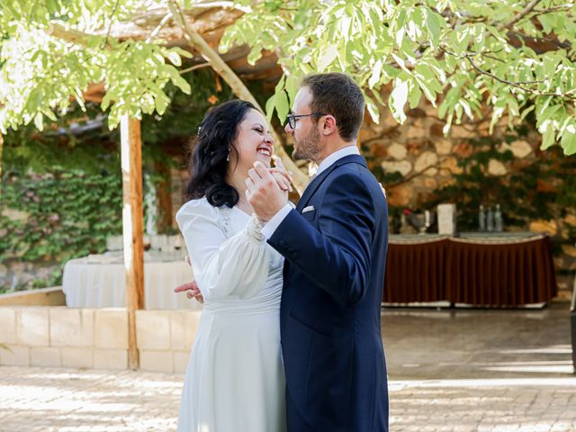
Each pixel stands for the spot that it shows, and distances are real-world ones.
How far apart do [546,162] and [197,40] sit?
21.7 ft

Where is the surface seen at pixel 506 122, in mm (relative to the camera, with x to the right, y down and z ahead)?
(2587, -1104, 10641)

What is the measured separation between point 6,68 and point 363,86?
81.2 inches

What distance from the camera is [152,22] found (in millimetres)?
6234

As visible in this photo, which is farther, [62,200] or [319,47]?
[62,200]

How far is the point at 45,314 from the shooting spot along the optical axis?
698cm

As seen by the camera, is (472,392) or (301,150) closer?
(301,150)

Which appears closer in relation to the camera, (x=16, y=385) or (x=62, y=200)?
(x=16, y=385)

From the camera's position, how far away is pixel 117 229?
1216cm

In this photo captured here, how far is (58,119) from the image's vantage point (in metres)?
8.49

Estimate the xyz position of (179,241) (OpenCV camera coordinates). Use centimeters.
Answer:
(-100, 24, 827)

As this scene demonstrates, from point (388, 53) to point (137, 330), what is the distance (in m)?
4.21

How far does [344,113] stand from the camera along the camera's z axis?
2.02 m

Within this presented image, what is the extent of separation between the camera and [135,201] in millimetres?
6914

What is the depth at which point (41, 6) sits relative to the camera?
376cm

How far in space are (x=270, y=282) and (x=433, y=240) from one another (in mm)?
7873

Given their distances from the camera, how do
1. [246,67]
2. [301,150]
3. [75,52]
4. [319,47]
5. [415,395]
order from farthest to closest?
[246,67], [415,395], [75,52], [319,47], [301,150]

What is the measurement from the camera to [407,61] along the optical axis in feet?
13.2

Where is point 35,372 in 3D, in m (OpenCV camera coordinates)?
(-1.93, 1.19, 6.87)

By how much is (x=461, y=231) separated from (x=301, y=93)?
8732 mm

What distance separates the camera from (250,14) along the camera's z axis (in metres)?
4.30

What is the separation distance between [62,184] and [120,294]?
478 cm

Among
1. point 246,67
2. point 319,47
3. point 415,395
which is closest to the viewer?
point 319,47
